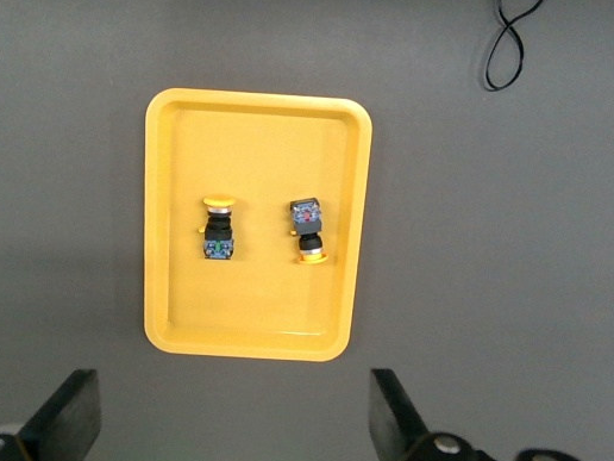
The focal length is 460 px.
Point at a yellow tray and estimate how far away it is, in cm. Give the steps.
Location: (252, 294)
Edge pixels: (243, 356), (261, 94)
Apparent span = sqrt((261 - 243)**2 + (356 - 94)**2) = 263 px
Actual span ~ 33.4 cm
Distance = focal length * actual span / apparent span = 460 * 33.4 / 263 = 58.4 cm
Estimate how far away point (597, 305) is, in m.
0.610
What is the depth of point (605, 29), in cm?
53.7
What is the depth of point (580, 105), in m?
0.556
